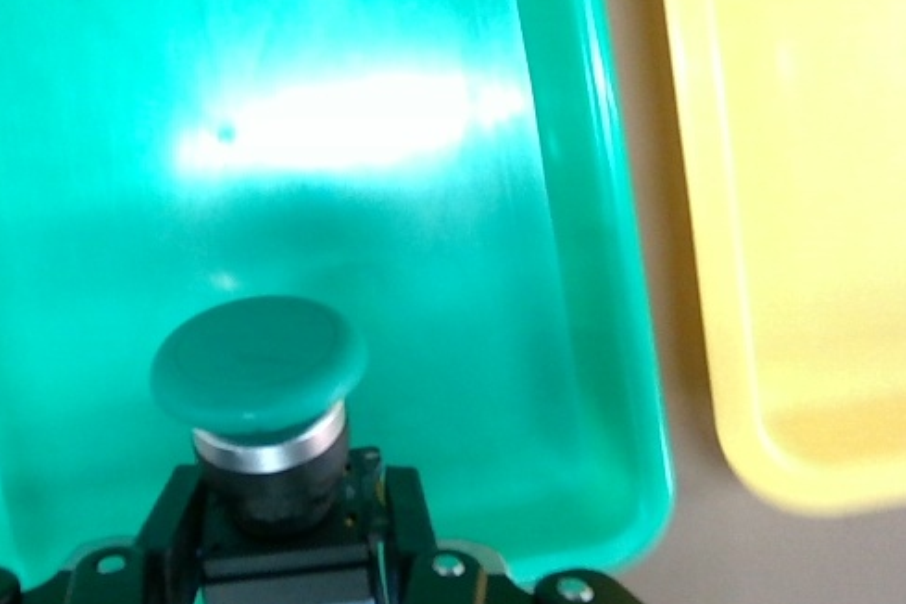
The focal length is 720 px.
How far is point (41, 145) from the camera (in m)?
0.25
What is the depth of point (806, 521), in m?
0.27
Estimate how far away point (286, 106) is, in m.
0.25
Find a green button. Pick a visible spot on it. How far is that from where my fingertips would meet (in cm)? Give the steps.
Where the fingertips would meet: at (300, 510), depth ≈ 16.4 cm
Green button: at (262, 365), depth ≈ 13.2 cm
Forward = object depth − fingertip depth = 13.2 − 16.4 = -3.2 cm
Right of the fingertips ≈ -0.5 cm
Down from the fingertips ≈ -3.8 cm
Straight-line distance = √(forward² + right² + down²) = √((-3.2)² + (-0.5)² + (-3.8)²) = 5.0 cm
